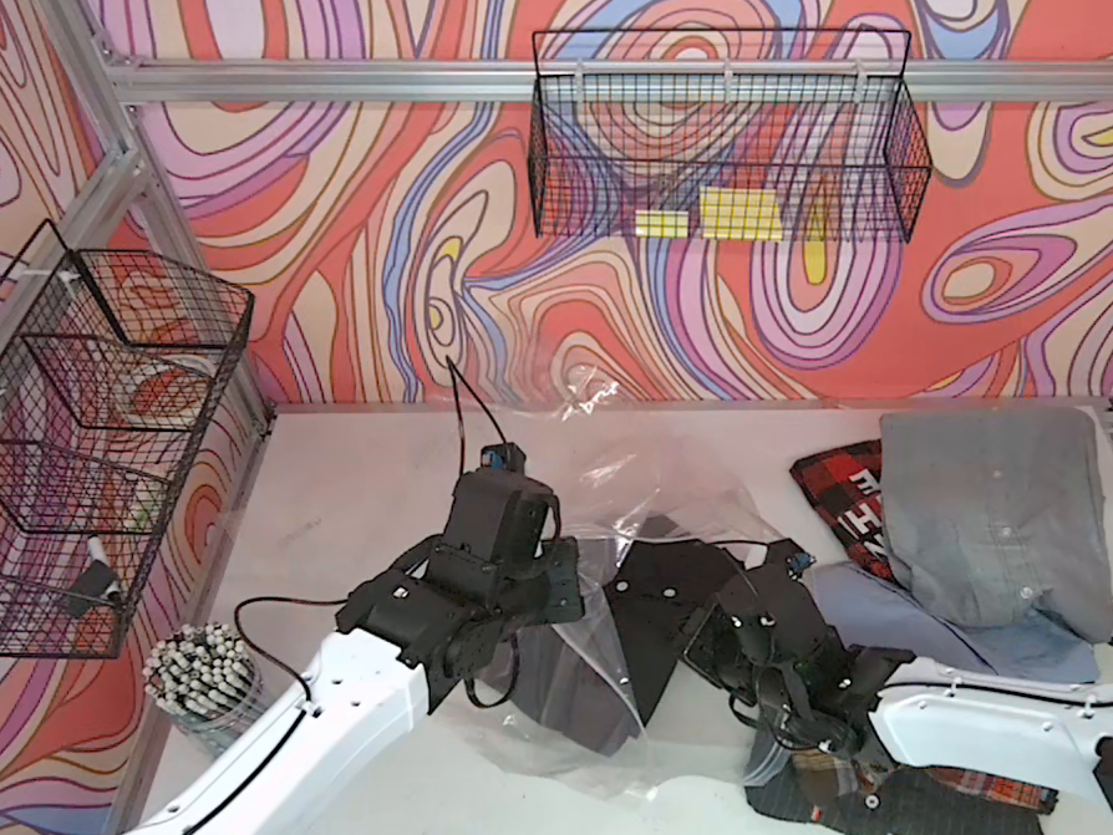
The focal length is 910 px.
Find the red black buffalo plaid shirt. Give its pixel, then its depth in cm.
(845, 487), 108.8 cm
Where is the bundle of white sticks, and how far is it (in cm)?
(206, 670), 76.9 cm
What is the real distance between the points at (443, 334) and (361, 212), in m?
0.191
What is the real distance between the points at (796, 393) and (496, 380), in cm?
41.1
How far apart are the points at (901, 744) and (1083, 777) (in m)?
0.144
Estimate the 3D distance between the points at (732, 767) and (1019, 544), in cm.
37.6
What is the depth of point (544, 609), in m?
0.724
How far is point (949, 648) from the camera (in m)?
0.895
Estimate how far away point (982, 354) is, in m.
1.220
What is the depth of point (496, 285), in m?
1.131
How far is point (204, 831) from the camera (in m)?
0.440
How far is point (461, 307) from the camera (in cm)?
115.4
